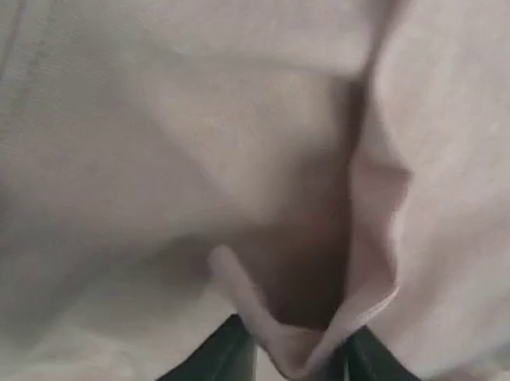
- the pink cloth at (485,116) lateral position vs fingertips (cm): 5.3 right
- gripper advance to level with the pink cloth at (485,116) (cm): 5.8
